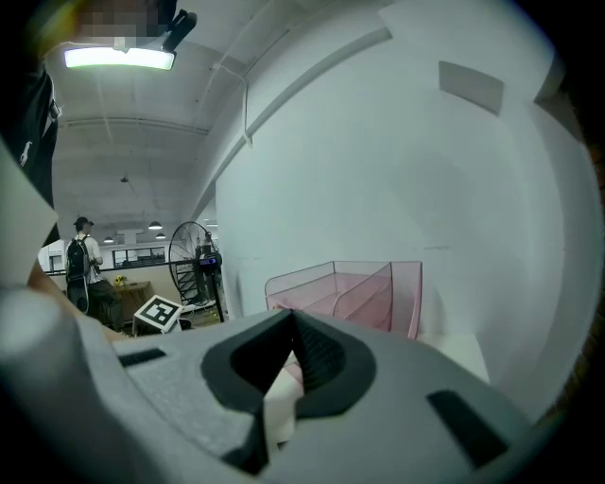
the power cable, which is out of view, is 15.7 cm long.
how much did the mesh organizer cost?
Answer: can't tell from the photo
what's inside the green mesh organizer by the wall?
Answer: the mesh organizer by the wall is pink, not green.
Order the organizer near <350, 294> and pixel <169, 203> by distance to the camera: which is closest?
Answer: The organizer near <350, 294>
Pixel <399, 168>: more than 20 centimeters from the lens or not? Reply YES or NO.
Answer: YES
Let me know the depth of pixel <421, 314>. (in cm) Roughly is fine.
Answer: ~37 centimeters
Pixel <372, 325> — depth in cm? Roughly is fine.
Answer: ~29 centimeters
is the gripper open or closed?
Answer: it looks mostly closed, with the jaw tips together.
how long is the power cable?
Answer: 15.7 cm
